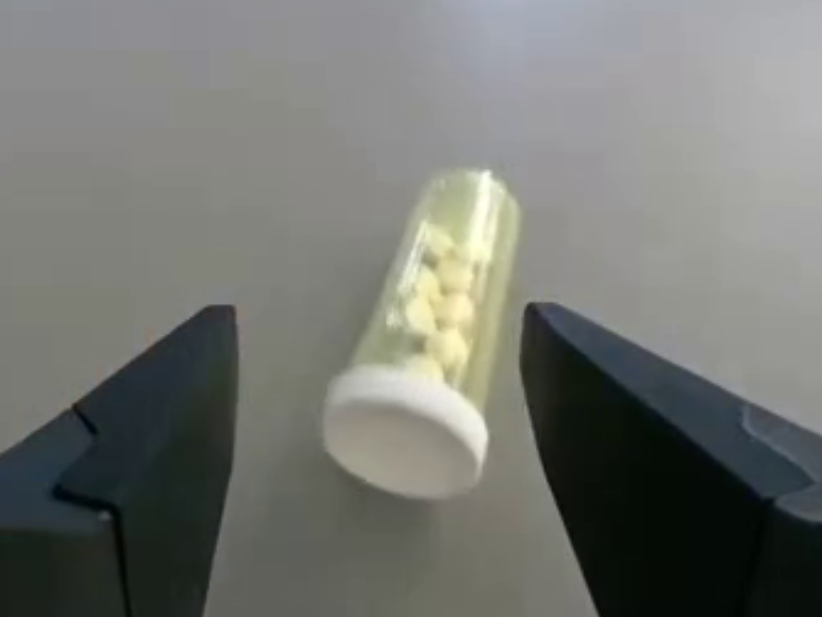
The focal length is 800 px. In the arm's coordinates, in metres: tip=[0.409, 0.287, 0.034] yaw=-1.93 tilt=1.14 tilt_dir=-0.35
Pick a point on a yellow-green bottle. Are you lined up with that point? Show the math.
Yellow-green bottle: pixel (429, 337)
Where the gripper would land if lowered vertically: (389, 432)
Error right in the image ~ 0.008 m
Error up in the image ~ 0.016 m
Image right, in the arm's axes = (cos(yaw), sin(yaw)) = (cos(-1.93), sin(-1.93)) = (-0.352, -0.936)
Image up, in the arm's axes = (-sin(yaw), cos(yaw)) = (0.936, -0.352)
Move = error right * image right + error up * image up = 0.008 * (-0.352, -0.936) + 0.016 * (0.936, -0.352) = (0.012, -0.013) m
New position = tip + move = (0.409, 0.287) + (0.012, -0.013) = (0.421, 0.274) m
Distance to move = sqrt(0.012**2 + (-0.013)**2) = 0.018 m
Lined up (within 0.02 m)? 0.018 < 0.02, so yes
